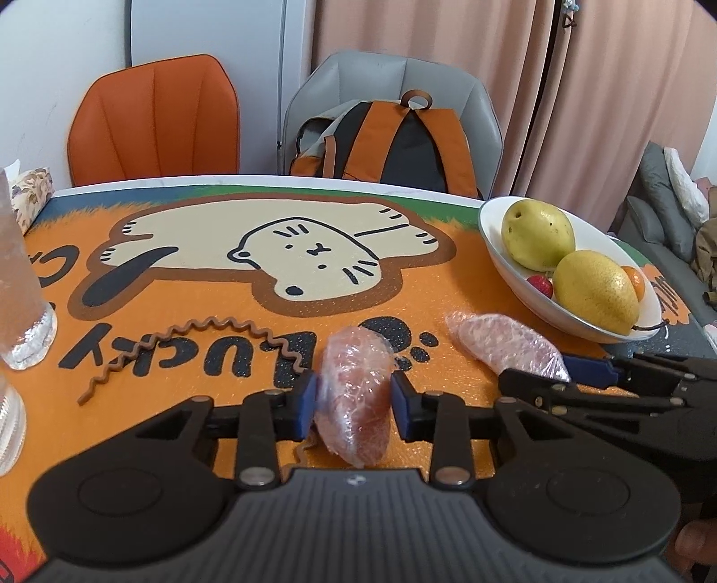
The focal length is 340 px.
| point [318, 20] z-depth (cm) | 94.3 |
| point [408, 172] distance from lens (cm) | 56.4 |
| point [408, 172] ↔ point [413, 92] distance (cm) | 18.1 |
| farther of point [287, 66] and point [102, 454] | point [287, 66] |
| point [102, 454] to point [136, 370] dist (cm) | 13.7 |
